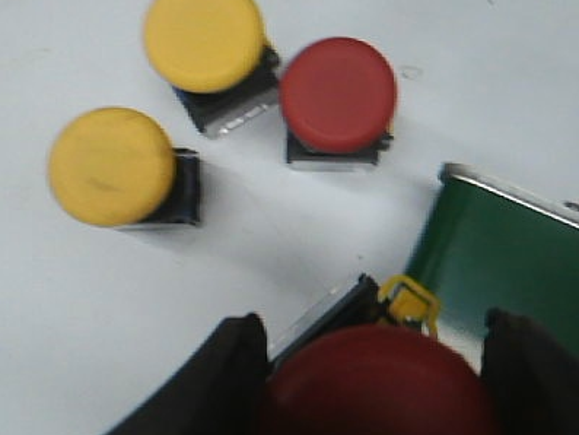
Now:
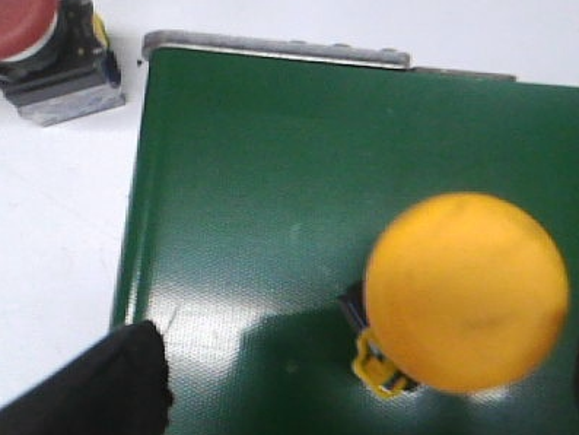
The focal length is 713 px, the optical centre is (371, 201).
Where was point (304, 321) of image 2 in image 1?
out of view
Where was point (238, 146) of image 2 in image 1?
[504, 288]
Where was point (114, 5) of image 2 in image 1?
hidden
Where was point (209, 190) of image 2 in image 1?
[469, 319]
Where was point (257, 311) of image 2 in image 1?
out of view
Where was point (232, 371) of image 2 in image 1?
out of view
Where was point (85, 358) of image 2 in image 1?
on the gripper
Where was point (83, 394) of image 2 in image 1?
on the gripper
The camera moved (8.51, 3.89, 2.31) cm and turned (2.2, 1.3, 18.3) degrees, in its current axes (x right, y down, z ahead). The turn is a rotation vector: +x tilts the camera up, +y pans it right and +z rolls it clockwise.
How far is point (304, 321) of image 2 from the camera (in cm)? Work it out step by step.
Same point in image 1: out of view, so can't triangulate
Estimated depth ≈ 20.2 cm
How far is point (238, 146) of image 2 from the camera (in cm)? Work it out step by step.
Same point in image 1: (504, 288)
Lens distortion: small
Without the rotation = (504, 288) rotated by (-2.2, -1.3, -18.3) degrees = (513, 271)
Parallax in x = 513 − 238 = 275 px
Pixels from centre = 513 − 371 = 142 px
Depth = (focal length × move right − pixels from centre × move ahead) ÷ parallax = (713 × 8.51 − 142 × 2.31) ÷ 275 = (6067.63 − 328.02) ÷ 275 = 5739.61 ÷ 275 = 20.9 cm
